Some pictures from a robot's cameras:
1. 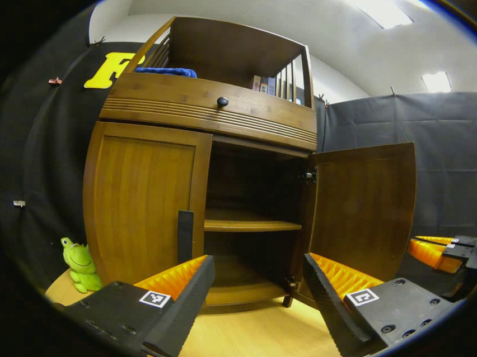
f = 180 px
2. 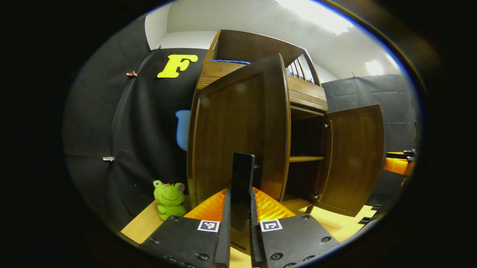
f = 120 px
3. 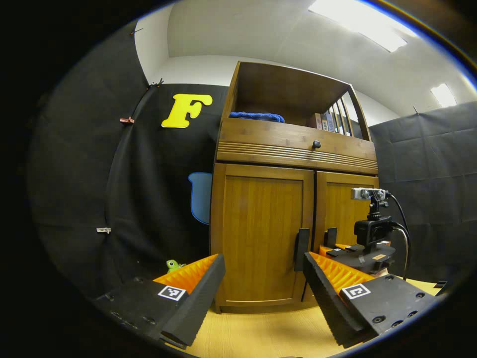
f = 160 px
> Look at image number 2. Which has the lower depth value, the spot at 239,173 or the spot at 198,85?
spot at 239,173
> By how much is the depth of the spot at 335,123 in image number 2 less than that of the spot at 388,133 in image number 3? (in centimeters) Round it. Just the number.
50
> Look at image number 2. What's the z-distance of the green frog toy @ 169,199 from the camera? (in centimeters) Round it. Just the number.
38
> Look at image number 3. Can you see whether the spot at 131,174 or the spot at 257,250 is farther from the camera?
spot at 131,174
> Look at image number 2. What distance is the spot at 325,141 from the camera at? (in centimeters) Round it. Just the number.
45
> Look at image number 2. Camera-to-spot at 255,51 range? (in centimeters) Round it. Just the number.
66
